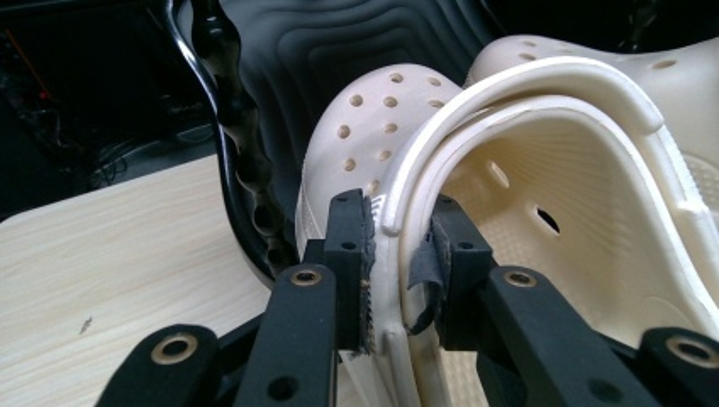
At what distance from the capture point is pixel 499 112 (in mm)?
90

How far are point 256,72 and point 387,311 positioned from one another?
254 millimetres

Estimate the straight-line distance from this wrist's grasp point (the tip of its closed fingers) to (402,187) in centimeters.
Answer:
3.0

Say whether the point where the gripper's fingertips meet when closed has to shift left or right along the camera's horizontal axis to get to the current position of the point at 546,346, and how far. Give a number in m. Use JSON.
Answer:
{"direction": "right", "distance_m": 0.018}

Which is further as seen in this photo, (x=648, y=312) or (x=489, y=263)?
(x=648, y=312)

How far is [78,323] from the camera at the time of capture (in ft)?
1.042

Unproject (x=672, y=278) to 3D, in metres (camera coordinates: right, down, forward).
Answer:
(0.082, 0.020, 0.096)

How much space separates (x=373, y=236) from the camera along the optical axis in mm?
87

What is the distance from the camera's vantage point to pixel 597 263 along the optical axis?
12.3 centimetres

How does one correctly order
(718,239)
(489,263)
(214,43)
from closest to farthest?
(489,263)
(718,239)
(214,43)

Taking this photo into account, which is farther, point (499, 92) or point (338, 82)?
point (338, 82)

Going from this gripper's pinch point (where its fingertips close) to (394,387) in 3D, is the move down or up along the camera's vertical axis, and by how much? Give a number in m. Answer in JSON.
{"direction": "down", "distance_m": 0.034}

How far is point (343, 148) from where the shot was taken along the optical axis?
16.1 centimetres

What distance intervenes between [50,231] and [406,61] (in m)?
0.429

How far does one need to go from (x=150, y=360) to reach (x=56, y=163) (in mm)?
1731

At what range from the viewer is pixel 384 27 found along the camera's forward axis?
0.319 metres

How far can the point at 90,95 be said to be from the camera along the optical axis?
156.7 cm

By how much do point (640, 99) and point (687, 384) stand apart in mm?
68

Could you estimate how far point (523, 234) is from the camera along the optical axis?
0.166m

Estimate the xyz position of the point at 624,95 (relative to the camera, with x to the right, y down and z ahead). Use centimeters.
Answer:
(6.6, -2.7, 9.0)

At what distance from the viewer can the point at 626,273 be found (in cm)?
10.9

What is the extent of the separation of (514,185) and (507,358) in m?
0.112

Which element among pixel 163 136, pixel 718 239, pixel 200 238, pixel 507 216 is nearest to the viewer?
pixel 718 239

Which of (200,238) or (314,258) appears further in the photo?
(200,238)

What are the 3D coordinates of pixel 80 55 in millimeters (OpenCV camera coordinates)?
(-1115, -595, 1458)

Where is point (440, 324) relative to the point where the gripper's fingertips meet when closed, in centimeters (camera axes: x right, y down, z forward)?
(0.8, 1.9, -3.3)

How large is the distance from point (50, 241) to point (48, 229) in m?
0.024
